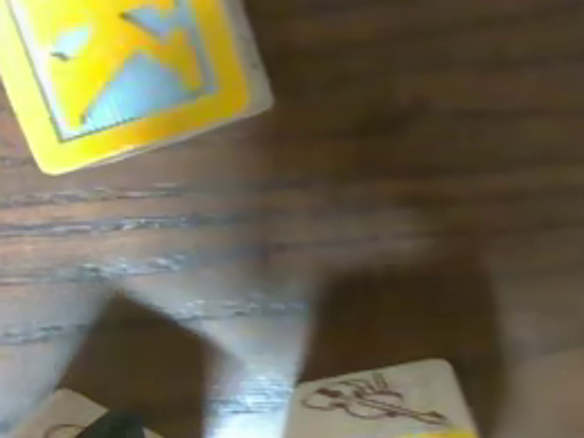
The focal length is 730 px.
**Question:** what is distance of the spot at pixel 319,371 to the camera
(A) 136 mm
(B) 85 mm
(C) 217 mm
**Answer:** (A)

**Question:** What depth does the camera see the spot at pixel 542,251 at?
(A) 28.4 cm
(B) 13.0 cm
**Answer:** (B)

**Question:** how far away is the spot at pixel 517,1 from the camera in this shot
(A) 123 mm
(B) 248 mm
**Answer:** (A)

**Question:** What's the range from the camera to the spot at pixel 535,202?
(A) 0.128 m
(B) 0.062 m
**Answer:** (A)

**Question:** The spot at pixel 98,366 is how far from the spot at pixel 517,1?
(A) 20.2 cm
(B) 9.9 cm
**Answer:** (B)

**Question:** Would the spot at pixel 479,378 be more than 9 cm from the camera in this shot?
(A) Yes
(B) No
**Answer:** (A)

